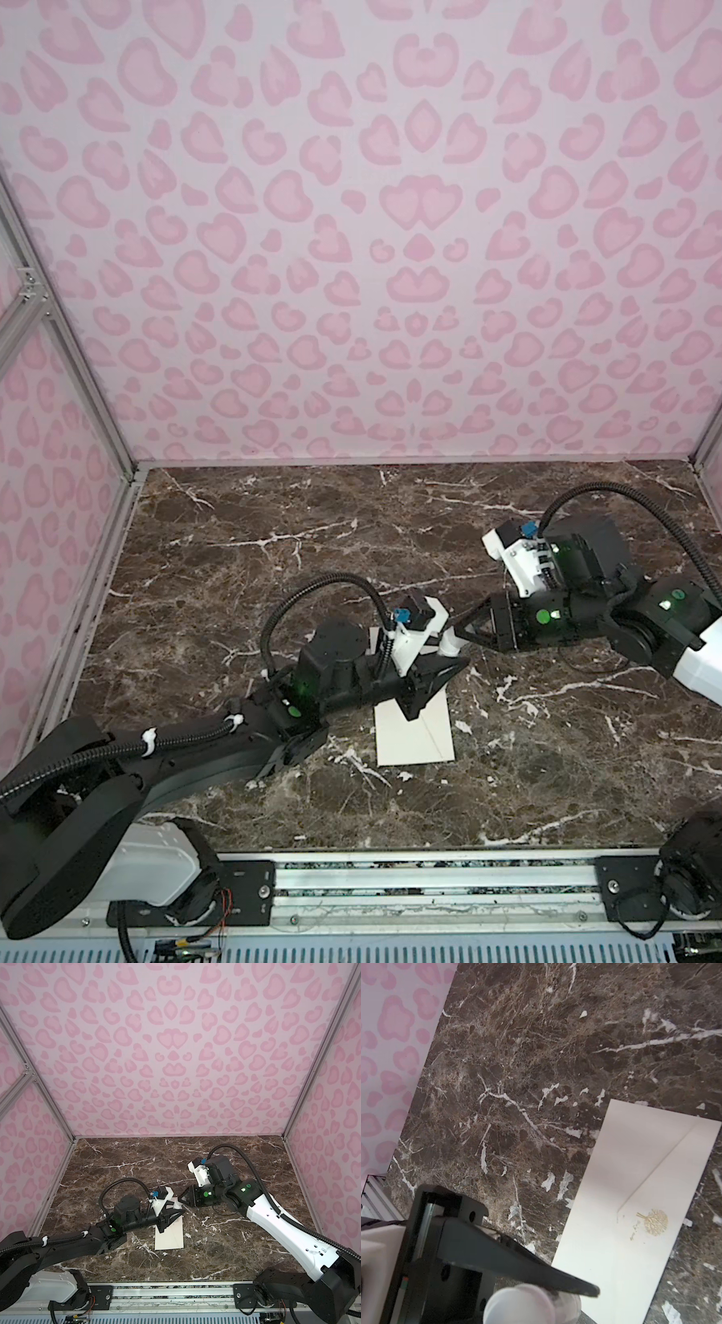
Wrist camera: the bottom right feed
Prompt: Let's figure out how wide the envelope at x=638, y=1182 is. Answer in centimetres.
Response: I'd estimate 10.7cm.

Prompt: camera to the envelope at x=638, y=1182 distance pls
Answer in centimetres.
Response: 29.4cm or so.

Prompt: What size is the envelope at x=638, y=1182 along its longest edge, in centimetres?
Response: close to 21.9cm

